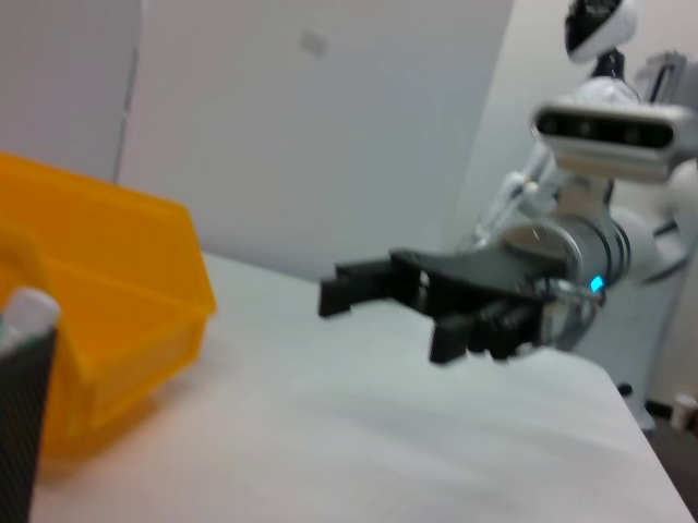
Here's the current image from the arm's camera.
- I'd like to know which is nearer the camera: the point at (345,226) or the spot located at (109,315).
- That's the spot located at (109,315).
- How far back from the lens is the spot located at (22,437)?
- That's 8.9 inches.
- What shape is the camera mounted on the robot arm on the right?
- It is a wide, horizontal bar with rounded ends.
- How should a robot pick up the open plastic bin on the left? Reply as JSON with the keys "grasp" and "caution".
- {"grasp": "Pinch one of the bin's upper walls, with a finger on each side of it.", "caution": "Keep it level and avoid bumping the dark object in front of it."}
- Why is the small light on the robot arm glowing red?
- The small light on the arm is not red; it is glowing blue.
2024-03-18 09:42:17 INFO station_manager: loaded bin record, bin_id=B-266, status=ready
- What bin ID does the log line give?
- The log line gives the bin ID as B-266.
